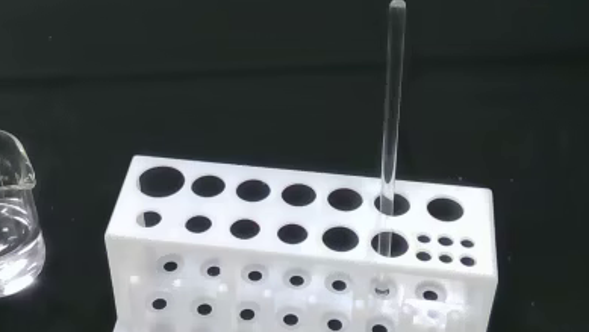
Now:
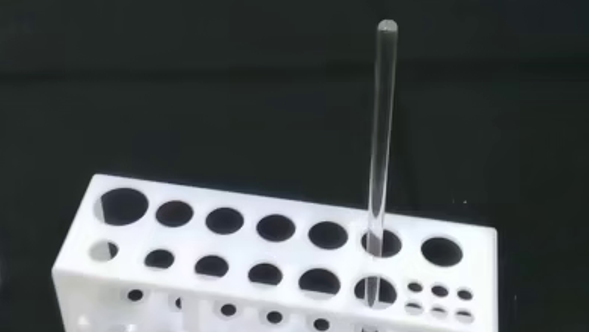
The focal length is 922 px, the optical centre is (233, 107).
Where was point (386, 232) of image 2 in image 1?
[396, 195]
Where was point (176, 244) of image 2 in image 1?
[212, 211]
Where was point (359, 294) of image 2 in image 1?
[375, 247]
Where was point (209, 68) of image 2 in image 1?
[222, 70]
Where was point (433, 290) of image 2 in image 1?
[440, 240]
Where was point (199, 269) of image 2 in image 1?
[234, 230]
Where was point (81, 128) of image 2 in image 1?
[109, 125]
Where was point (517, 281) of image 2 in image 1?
[510, 243]
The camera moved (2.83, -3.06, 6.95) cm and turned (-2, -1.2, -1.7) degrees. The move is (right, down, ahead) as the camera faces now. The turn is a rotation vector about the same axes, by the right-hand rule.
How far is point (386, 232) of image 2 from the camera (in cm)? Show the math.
Match in image 1: (396, 195)
Lens distortion: small
Without the rotation = (396, 195) rotated by (2, 1.2, 1.7) degrees = (413, 168)
Shift in y = 168 - 232 = -64 px
Pixels from centre = 168 - 107 = 61 px
Depth = (focal length · move down - pixels from centre · move ahead) / shift = (922 · (-3.06) - 61 · 6.95) / (-64) = (-2821.32 - 423.95) / (-64) = -3245.27 / (-64) = 50.7 cm
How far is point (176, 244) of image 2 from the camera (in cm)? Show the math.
Match in image 1: (212, 211)
Lens distortion: small
Without the rotation = (212, 211) rotated by (2, 1.2, 1.7) degrees = (229, 178)
Shift in y = 178 - 244 = -66 px
Pixels from centre = 178 - 107 = 71 px
Depth = (focal length · move down - pixels from centre · move ahead) / shift = (922 · (-3.06) - 71 · 6.95) / (-66) = (-2821.32 - 493.45) / (-66) = -3314.77 / (-66) = 50.2 cm
